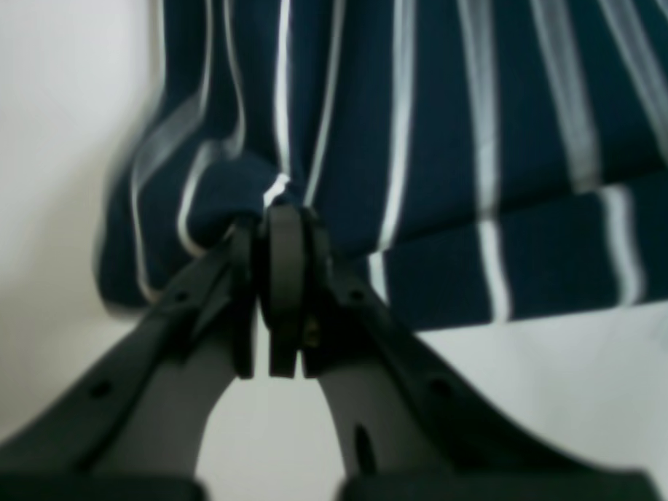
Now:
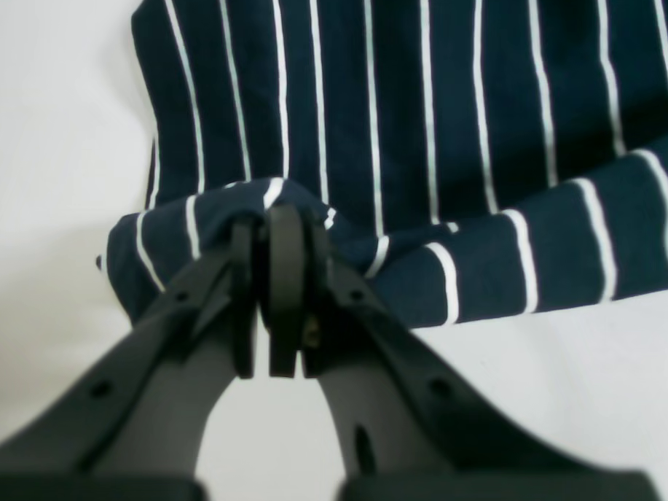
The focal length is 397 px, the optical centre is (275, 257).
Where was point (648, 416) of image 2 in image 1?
[576, 398]
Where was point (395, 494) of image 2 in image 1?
on the gripper
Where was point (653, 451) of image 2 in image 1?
[583, 431]
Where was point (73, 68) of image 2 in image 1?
out of view
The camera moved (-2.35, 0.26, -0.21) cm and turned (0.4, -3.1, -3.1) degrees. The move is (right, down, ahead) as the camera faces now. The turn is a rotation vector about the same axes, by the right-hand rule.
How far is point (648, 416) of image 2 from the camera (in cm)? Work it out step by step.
Match in image 1: (576, 398)
Lens distortion: too large to triangulate
Depth by eye: about 17.8 cm
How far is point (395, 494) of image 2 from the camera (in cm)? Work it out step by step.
Match in image 1: it moves with the camera, so can't triangulate
Depth by eye: about 4.0 cm
